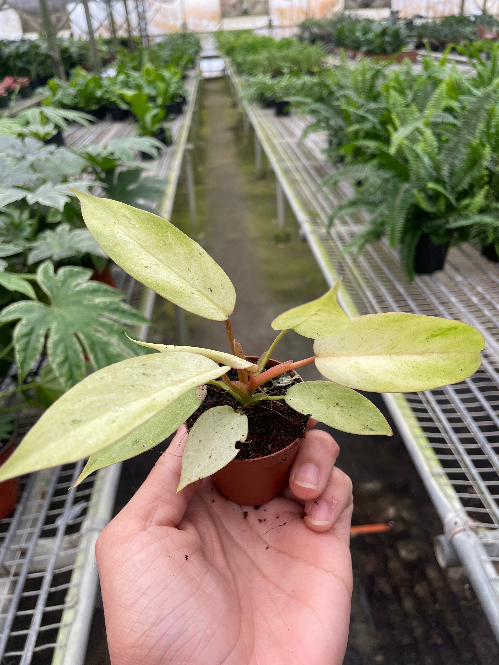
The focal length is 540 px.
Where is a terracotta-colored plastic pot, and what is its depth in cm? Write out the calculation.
Location: (256, 473)
Endpoints: (237, 502), (277, 362)
Span in the image = √((277 − 237)² + (502 − 362)²) = 146 px
Real span ≈ 7.8 cm
Depth = focal length × real span / span in the image = 540 × 7.8 / 146 = 28.8 cm
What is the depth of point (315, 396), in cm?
24.4
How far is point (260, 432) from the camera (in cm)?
27.8
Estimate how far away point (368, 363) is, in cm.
22.9
